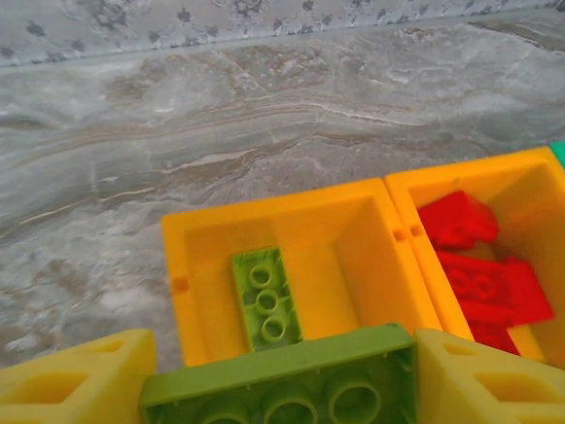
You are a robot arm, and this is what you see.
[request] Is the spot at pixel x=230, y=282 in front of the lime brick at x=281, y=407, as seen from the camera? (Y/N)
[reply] N
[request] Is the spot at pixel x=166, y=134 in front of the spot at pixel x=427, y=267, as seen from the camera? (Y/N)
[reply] N
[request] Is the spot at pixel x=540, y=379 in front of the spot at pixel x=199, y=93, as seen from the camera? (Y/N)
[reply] Y
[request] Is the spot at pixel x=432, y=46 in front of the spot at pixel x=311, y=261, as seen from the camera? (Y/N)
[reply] N
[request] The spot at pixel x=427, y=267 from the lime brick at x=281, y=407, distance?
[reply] 12.8 cm
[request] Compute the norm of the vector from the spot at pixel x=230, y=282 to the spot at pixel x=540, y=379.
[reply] 19.0 cm
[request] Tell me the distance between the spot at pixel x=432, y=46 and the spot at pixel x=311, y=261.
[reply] 27.0 cm
